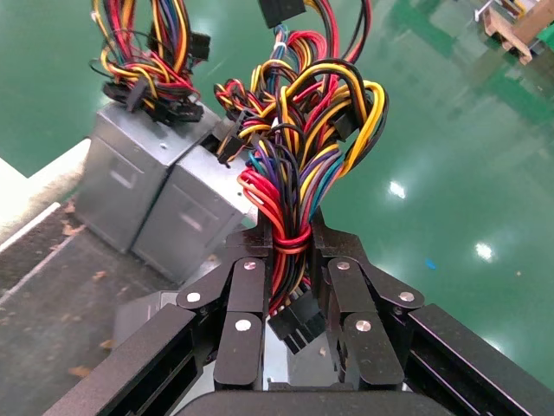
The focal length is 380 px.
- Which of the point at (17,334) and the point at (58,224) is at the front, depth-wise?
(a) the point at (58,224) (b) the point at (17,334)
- b
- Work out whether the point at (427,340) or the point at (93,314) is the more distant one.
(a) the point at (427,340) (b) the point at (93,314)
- b
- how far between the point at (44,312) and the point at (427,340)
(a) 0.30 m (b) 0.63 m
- a
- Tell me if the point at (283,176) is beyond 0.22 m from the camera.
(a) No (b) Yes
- a
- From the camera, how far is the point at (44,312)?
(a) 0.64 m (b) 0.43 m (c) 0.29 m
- c
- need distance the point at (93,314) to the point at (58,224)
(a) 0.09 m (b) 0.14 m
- a
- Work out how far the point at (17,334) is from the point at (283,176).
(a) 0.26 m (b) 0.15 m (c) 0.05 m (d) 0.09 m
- a
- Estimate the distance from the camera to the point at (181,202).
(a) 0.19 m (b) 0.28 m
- b
